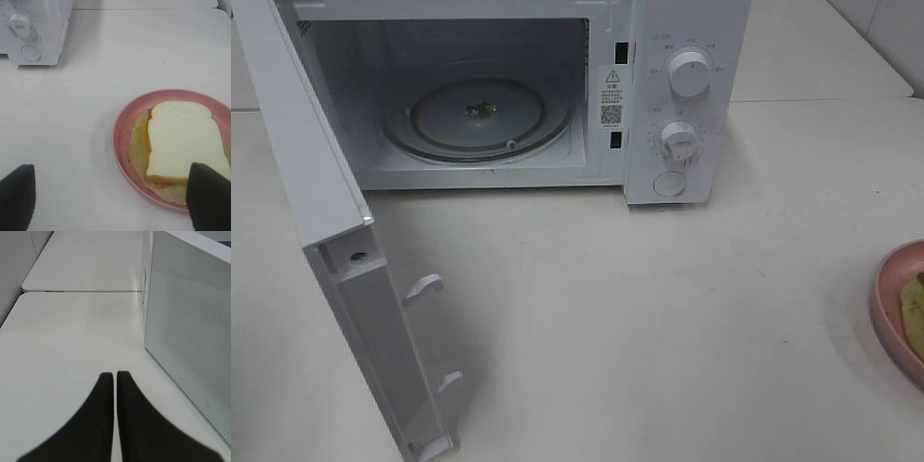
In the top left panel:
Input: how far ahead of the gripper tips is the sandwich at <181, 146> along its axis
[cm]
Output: 21.1 cm in the pointing direction.
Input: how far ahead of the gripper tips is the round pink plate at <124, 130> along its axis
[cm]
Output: 28.4 cm in the pointing direction.
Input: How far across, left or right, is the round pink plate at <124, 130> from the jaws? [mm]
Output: Close to 28 mm to the right.
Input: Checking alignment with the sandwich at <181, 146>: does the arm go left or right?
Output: The answer is right.
